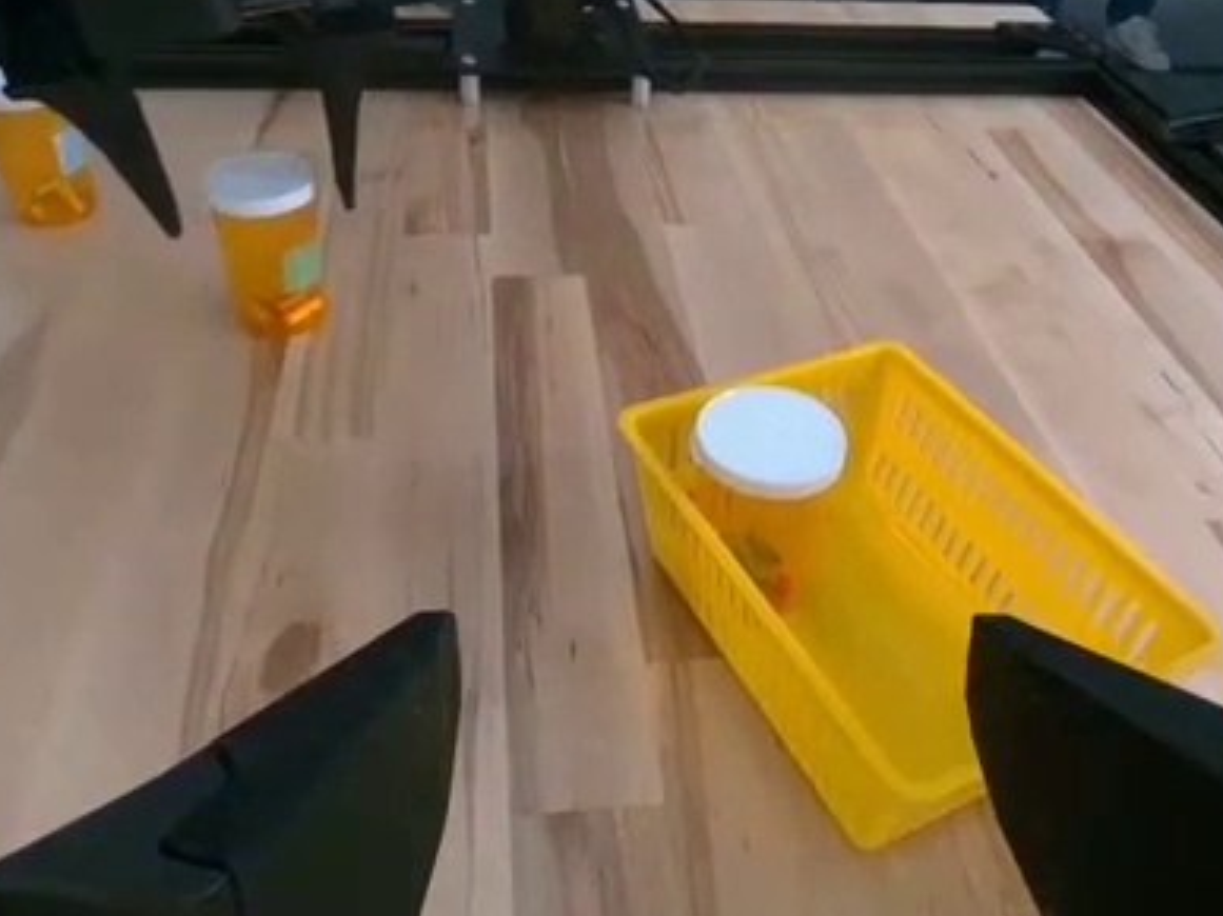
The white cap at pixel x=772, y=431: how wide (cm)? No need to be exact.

Probably around 5 cm.

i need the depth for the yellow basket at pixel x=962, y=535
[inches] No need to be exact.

Approximately 14 in.

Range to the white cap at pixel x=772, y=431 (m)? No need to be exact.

The white cap at pixel x=772, y=431 sits about 0.31 m away.

